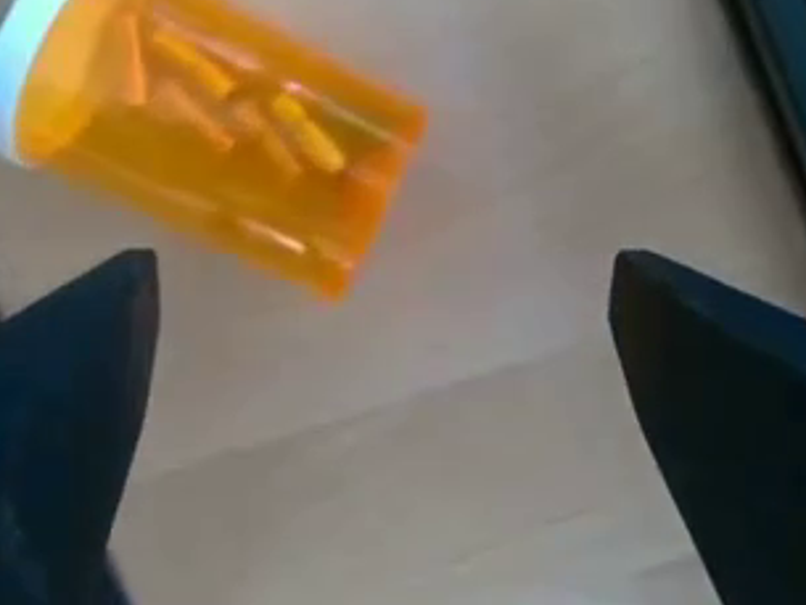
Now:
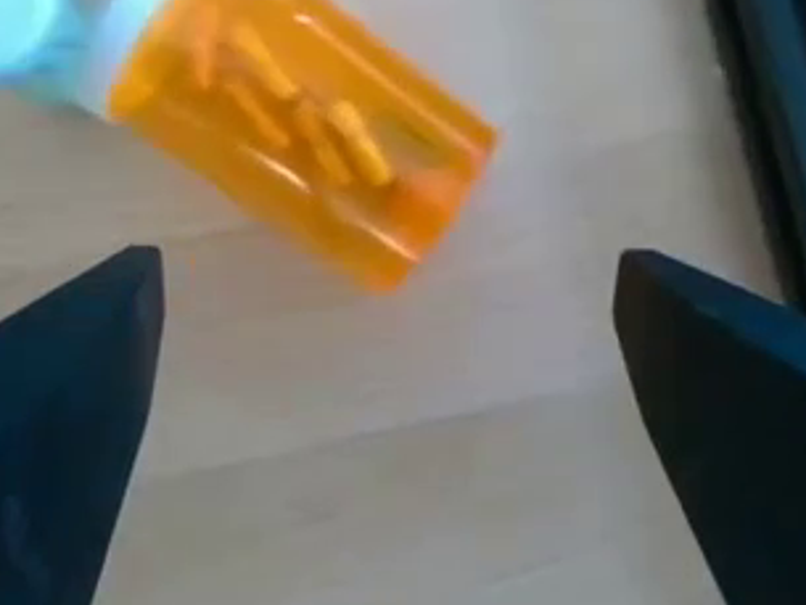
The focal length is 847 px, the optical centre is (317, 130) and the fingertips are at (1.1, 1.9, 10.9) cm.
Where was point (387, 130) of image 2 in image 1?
[317, 121]
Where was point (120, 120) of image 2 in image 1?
[39, 165]
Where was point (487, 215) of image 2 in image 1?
[446, 179]
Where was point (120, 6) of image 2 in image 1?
[1, 58]
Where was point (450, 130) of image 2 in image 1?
[365, 123]
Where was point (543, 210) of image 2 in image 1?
[508, 167]
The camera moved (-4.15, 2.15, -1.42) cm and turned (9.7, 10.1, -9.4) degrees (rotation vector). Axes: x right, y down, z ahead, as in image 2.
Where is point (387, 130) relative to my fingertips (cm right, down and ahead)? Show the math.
In image 1: (317, 121)
Lens distortion: small
Corrected for the turn = (317, 121) rotated by (-9.7, -10.1, 9.4) degrees = (155, 254)
Disparity in x = 155 - 387 = -232 px
Pixels from centre = 155 - 317 = -162 px
Depth = (focal length * move right - pixels from centre * move ahead) / disparity = (847 * (-4.15) - (-162) * (-1.42)) / (-232) = (-3515.05 - 230.04) / (-232) = -3745.09 / (-232) = 16.1 cm
Right of the camera = (x - centre x) * depth / focal length = (387 - 317) * 16.1 / 847 = 1.3 cm
Down from the camera = (y - centre y) * depth / focal length = (130 - 130) * 16.1 / 847 = 0.0 cm
From the fingertips = (right, down, depth) - fingertips = (1.3, 0.0, 16.1) - (1.1, 1.9, 10.9) = (0.2, -1.9, 5.2) cm
Would the fingertips close on that exact spot? no
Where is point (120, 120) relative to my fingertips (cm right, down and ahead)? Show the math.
In image 1: (39, 165)
Lens distortion: small
Corrected for the turn = (39, 165) rotated by (-9.7, -10.1, 9.4) degrees = (-160, 255)
Disparity in x = -160 - 120 = -280 px
Pixels from centre = -160 - 317 = -477 px
Depth = (focal length * move right - pixels from centre * move ahead) / disparity = (847 * (-4.15) - (-477) * (-1.42)) / (-280) = (-3515.05 - 677.34) / (-280) = -4192.39 / (-280) = 15.0 cm
Right of the camera = (x - centre x) * depth / focal length = (120 - 317) * 15.0 / 847 = -3.5 cm
Down from the camera = (y - centre y) * depth / focal length = (120 - 130) * 15.0 / 847 = -0.2 cm
From the fingertips = (right, down, depth) - fingertips = (-3.5, -0.2, 15.0) - (1.1, 1.9, 10.9) = (-4.6, -2.1, 4.1) cm
Would the fingertips close on that exact spot? no
